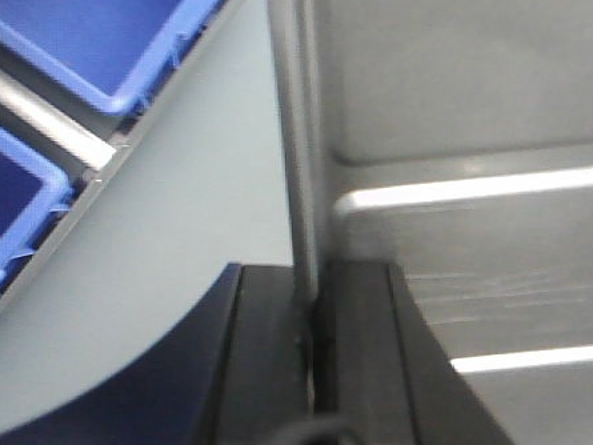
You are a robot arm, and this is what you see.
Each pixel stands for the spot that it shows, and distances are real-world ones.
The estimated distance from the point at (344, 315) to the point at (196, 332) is 20 mm.
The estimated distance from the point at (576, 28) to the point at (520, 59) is 11 mm.
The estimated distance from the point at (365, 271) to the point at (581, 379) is 99 mm.
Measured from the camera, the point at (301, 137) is 105 mm away.
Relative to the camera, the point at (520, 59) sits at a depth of 116 mm.
